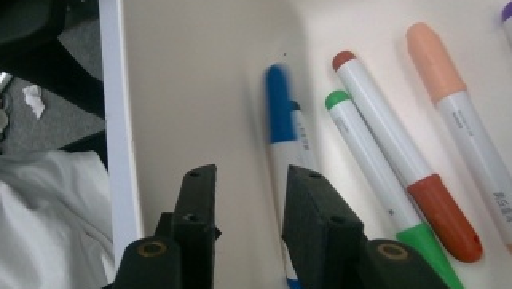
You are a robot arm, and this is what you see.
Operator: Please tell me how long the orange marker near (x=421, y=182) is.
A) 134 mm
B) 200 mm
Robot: A
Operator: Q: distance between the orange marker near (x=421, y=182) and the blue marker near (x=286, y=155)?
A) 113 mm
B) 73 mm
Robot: B
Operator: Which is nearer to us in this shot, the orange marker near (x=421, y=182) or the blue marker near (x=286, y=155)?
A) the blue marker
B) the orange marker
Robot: B
